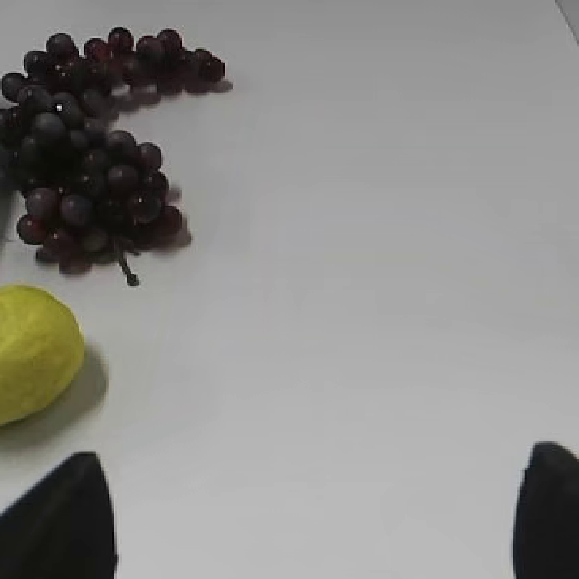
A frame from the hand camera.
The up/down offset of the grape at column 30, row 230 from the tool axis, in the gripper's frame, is 4.3 cm down.
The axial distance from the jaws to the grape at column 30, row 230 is 32.1 cm.
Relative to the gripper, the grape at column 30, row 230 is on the left.
